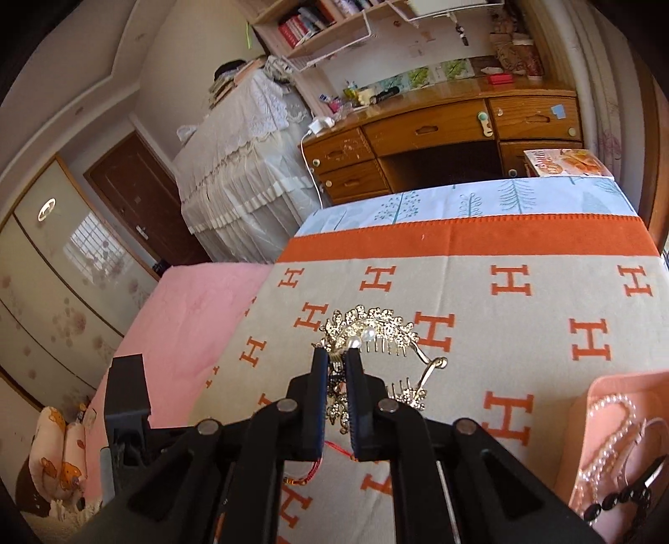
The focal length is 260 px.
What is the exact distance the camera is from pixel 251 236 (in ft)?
5.260

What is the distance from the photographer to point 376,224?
1.416ft

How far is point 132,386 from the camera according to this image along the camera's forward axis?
0.117m

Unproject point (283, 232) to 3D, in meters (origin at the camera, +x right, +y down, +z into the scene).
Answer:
(-0.312, -0.335, 1.494)

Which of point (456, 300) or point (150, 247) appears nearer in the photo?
point (456, 300)

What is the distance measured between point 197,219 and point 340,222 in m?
1.882

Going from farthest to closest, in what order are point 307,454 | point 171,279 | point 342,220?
point 171,279
point 342,220
point 307,454

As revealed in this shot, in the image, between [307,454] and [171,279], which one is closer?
[307,454]

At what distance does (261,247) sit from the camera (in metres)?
1.639

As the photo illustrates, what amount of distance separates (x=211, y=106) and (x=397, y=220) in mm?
1681

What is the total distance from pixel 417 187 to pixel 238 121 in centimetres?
103.2

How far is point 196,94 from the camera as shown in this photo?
138.7 centimetres

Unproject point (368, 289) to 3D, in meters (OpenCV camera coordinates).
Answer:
(0.044, 0.002, 0.338)

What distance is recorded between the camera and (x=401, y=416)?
7.1cm

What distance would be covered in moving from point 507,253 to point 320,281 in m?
0.275

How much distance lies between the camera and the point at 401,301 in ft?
0.975

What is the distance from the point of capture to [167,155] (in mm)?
2307
